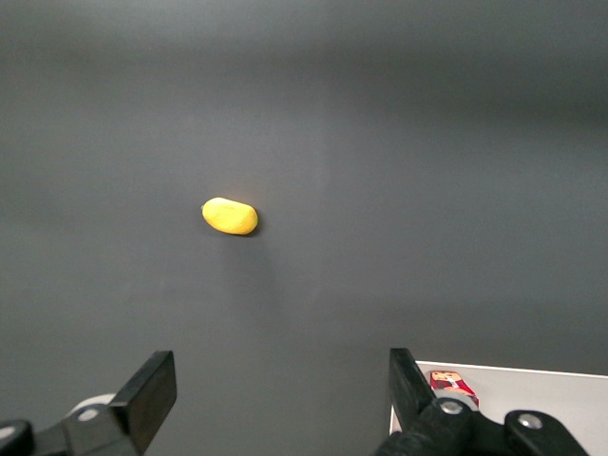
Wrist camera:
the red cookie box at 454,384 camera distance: 558 millimeters
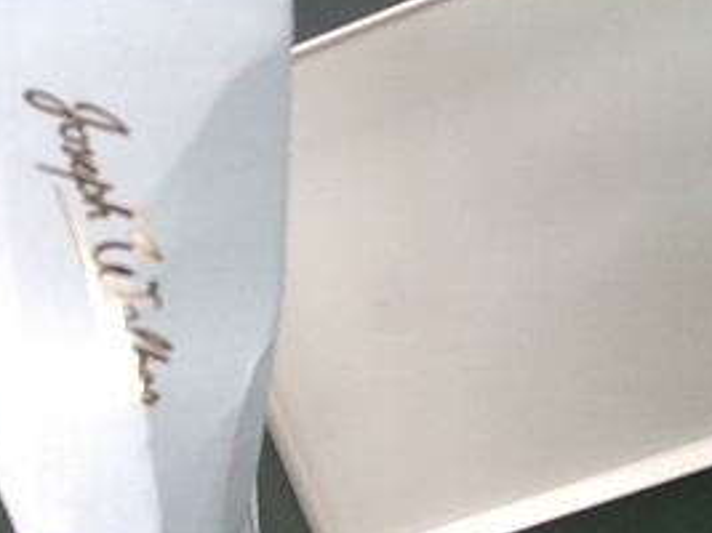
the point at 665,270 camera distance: 520 millimeters
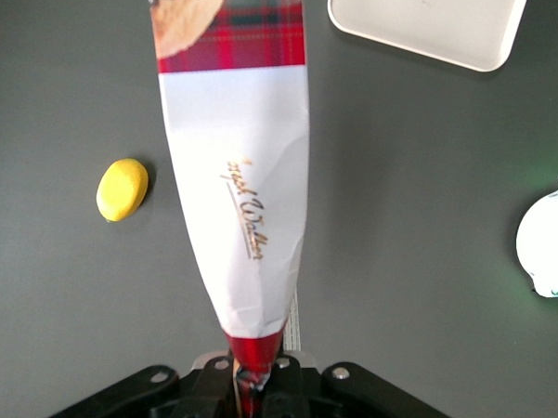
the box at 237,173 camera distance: 100 millimeters
